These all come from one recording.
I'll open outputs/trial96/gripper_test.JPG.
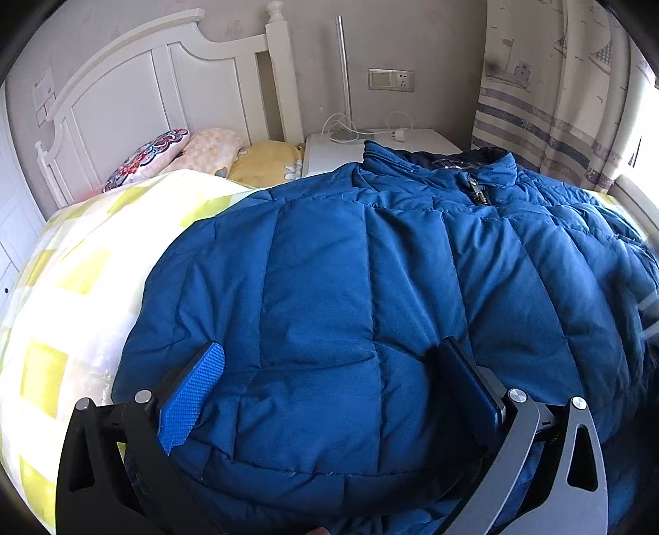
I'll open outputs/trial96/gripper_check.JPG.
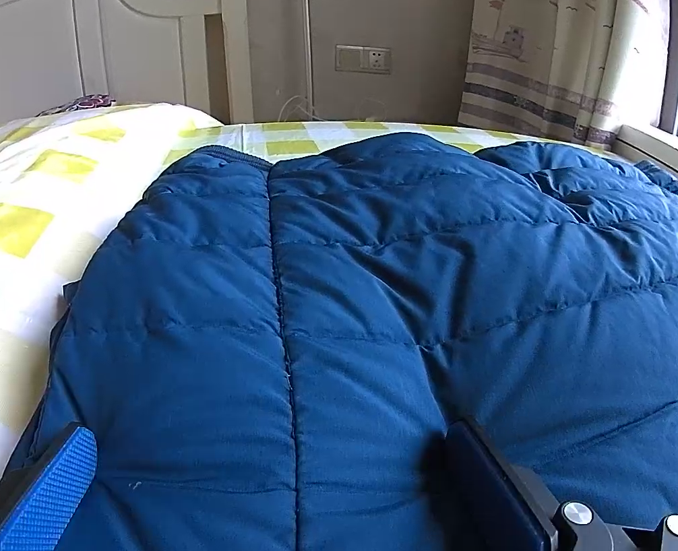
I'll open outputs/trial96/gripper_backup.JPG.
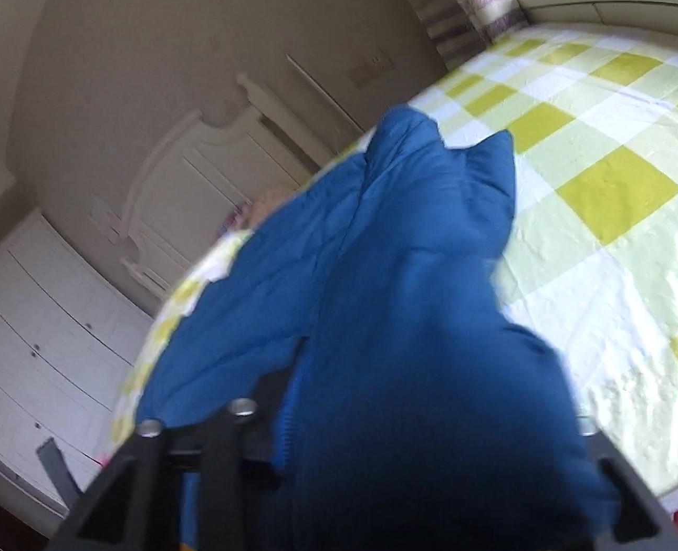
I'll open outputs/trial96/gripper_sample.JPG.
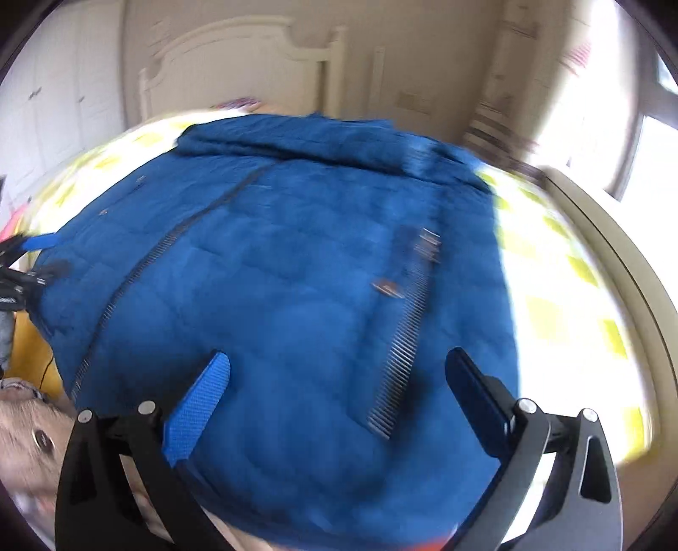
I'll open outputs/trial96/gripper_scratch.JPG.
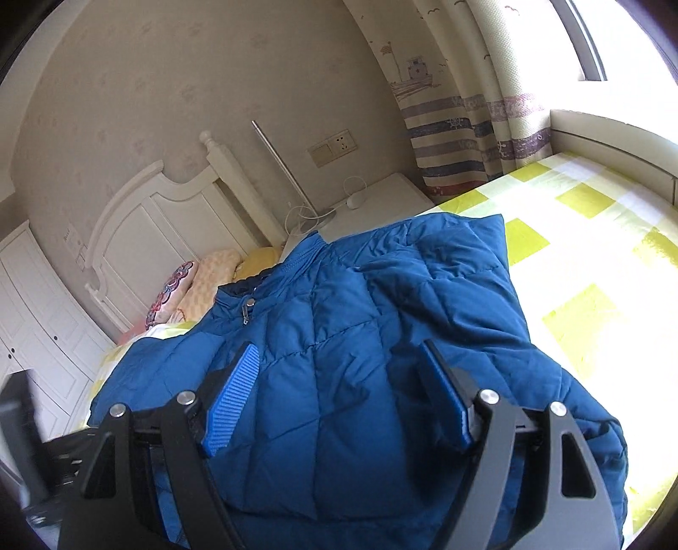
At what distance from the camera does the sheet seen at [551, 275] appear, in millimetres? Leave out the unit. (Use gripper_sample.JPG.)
207

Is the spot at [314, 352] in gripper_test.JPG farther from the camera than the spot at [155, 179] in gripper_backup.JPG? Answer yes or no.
No

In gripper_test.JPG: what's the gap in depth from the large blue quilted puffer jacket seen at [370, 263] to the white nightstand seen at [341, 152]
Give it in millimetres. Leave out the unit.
583

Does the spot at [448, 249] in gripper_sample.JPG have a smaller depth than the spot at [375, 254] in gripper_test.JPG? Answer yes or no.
No

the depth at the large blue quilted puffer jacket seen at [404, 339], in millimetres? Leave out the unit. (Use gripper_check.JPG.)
133

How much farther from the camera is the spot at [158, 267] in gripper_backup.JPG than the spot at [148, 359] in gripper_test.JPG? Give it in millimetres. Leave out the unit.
1744

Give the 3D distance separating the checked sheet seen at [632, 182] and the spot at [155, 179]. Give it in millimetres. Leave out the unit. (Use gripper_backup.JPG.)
1783

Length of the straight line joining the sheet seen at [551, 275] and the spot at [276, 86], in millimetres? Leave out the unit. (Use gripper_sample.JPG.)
1401

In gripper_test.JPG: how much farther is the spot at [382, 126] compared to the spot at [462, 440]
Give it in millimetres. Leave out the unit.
771

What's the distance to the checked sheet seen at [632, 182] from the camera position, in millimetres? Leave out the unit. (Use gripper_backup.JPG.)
113

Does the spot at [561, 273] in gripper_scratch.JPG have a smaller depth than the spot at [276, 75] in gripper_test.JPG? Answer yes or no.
Yes

